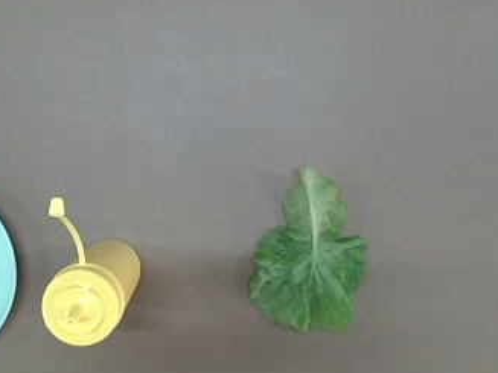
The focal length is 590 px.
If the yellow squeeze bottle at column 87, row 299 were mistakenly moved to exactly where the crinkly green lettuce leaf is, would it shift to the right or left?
right
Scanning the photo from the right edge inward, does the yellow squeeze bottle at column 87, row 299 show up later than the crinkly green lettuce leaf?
yes
